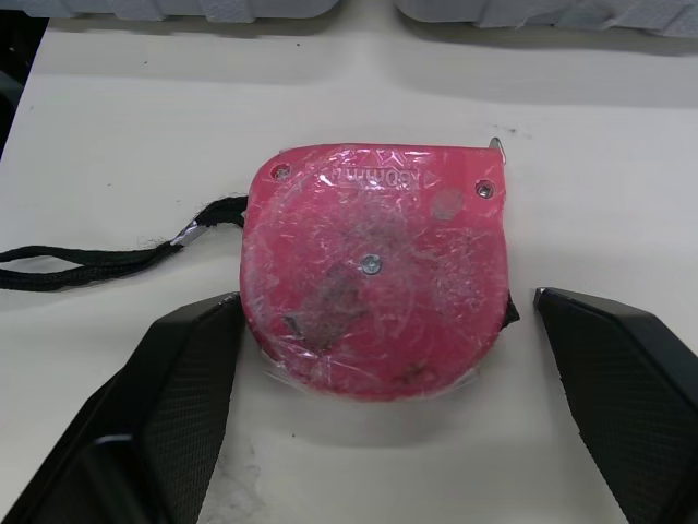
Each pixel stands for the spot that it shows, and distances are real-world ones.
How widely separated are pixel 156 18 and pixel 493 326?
0.124 metres

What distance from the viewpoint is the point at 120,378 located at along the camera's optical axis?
62mm

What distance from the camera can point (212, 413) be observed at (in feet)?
0.251

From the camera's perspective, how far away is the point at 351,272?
82 mm

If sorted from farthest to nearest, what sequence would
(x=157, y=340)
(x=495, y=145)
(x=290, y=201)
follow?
(x=495, y=145) → (x=290, y=201) → (x=157, y=340)

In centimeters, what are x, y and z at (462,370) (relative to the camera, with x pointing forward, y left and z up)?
(8.3, -2.1, -2.0)

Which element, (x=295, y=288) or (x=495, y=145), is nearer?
(x=295, y=288)

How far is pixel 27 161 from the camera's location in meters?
0.111

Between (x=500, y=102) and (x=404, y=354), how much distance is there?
77 millimetres

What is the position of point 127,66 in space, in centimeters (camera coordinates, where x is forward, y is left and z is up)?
(12.1, 6.3, 5.5)

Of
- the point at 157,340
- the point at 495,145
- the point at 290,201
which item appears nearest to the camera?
the point at 157,340

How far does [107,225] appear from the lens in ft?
0.347

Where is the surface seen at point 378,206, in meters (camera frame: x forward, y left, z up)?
(0.085, -0.005, 0.011)

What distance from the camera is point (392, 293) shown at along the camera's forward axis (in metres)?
0.083

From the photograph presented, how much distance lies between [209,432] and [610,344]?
7.0 centimetres

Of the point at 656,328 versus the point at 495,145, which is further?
the point at 495,145

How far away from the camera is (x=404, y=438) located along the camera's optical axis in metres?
0.092

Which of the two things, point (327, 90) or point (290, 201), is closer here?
point (290, 201)

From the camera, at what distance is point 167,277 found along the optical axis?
0.104 metres

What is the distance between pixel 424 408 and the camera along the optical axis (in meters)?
0.093

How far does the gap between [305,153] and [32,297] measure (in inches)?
2.86

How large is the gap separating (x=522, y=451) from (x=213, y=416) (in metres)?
0.064

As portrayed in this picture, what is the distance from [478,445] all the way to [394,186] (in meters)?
0.058
